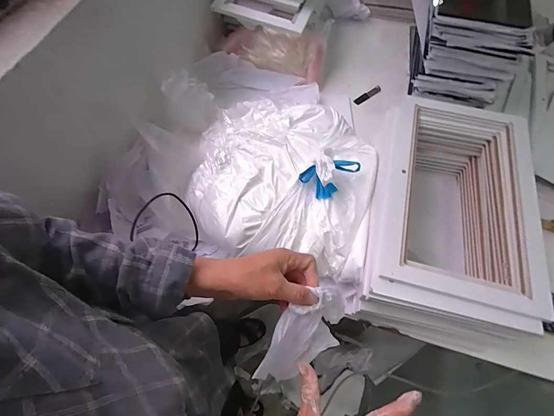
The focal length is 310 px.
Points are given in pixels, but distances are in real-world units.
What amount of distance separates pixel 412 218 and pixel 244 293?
1.861 ft

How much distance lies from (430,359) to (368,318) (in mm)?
988

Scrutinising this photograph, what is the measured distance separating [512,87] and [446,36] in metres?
0.361

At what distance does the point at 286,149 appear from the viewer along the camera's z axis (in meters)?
0.682

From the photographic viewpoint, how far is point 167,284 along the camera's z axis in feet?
1.219

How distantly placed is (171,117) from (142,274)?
1.347 ft

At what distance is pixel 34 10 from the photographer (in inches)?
19.38

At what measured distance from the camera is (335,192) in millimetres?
627

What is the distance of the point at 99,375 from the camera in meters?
0.256

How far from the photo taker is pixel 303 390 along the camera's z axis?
14.10 inches

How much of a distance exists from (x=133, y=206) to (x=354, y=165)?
49.3 centimetres

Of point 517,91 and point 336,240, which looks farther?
point 517,91

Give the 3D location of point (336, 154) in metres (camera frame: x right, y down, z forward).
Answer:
(0.130, -0.116, 0.680)

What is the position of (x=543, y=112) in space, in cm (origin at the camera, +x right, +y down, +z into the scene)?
(70.2, -25.1, 82.0)

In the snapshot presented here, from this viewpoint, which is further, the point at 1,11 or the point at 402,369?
the point at 402,369

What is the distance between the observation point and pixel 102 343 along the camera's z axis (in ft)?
0.949

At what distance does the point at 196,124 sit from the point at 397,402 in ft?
2.089

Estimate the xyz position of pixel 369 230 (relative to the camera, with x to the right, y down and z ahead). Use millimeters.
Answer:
(177, 43, 595)

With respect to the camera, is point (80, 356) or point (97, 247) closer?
point (80, 356)

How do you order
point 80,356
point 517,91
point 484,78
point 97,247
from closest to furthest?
point 80,356, point 97,247, point 484,78, point 517,91

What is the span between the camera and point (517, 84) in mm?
887

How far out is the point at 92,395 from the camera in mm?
241

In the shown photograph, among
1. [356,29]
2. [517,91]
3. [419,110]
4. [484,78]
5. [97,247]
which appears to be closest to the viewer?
[97,247]
